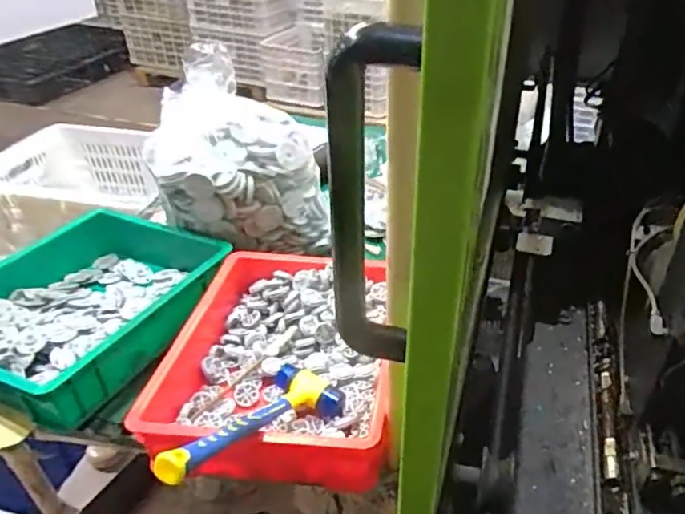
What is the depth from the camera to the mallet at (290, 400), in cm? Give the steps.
Opposite edges: (150, 469), (338, 391)
Real size across the line of sight: about 21.1 cm
Size in pixels = sqrt((338 - 150)^2 + (469 - 391)^2) = 204 px
Focal length: about 580 px
Distance from the camera = focal length * real size / size in pixels = 580 * 21.1 / 204 = 60.0 cm
